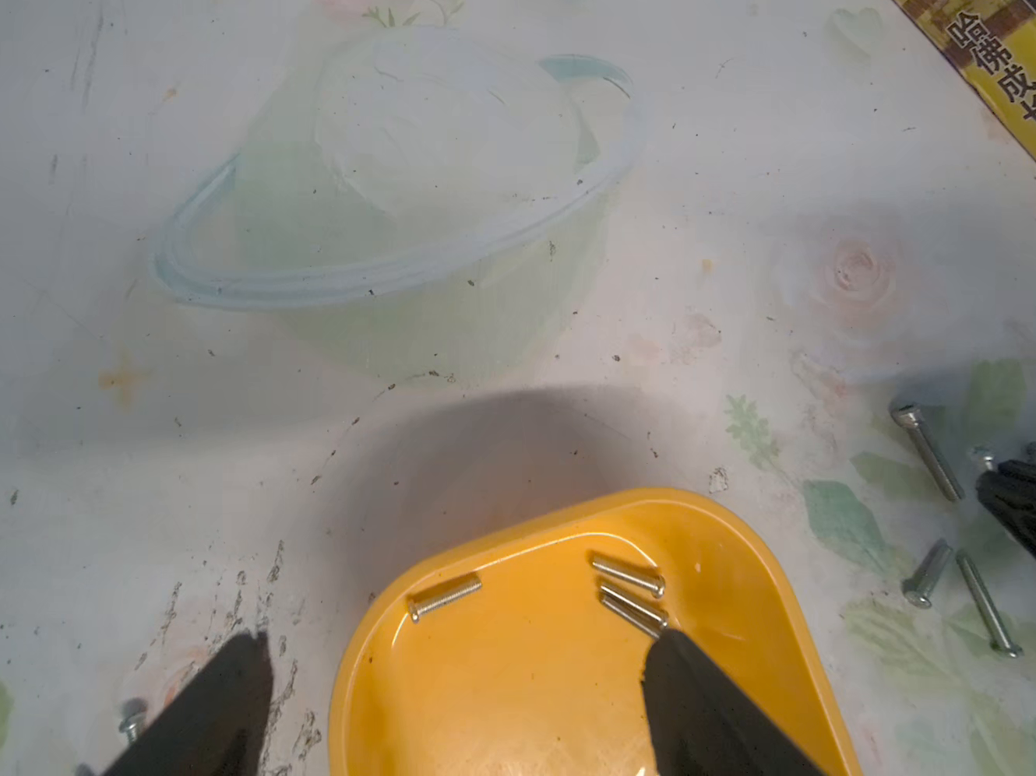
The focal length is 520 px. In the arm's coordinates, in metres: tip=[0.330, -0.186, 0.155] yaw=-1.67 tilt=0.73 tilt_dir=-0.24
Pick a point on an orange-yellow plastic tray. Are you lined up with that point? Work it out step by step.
Orange-yellow plastic tray: at (500, 686)
Spot straight below the gripper: (415, 548)
Offset right in the picture ≈ 0.037 m
Offset up in the picture ≈ -0.053 m
Picture right, in the arm's axes = (cos(yaw), sin(yaw)) = (cos(-1.67), sin(-1.67)) = (-0.099, -0.995)
Picture up, in the arm's axes = (-sin(yaw), cos(yaw)) = (0.995, -0.099)
Move = offset right × picture right + offset up × picture up = 0.037 × (-0.099, -0.995) + (-0.053) × (0.995, -0.099) = (-0.056, -0.032) m
Goal = tip + move = (0.330, -0.186) + (-0.056, -0.032) = (0.274, -0.218) m
Length of the move = √((-0.056)² + (-0.032)²) = 0.064 m
Lined up (within 0.02 m)? 0.064 ≥ 0.02, so no
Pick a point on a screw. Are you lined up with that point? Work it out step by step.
Screw: at (921, 583)
Spot straight below the gripper: (415, 548)
Offset right in the picture ≈ 0.249 m
Offset up in the picture ≈ -0.017 m
Picture right, in the arm's axes = (cos(yaw), sin(yaw)) = (cos(-1.67), sin(-1.67)) = (-0.099, -0.995)
Picture up, in the arm's axes = (-sin(yaw), cos(yaw)) = (0.995, -0.099)
Move = offset right × picture right + offset up × picture up = 0.249 × (-0.099, -0.995) + (-0.017) × (0.995, -0.099) = (-0.042, -0.246) m
Goal = tip + move = (0.330, -0.186) + (-0.042, -0.246) = (0.288, -0.432) m
Length of the move = √((-0.042)² + (-0.246)²) = 0.250 m
Lined up (within 0.02 m)? 0.250 ≥ 0.02, so no
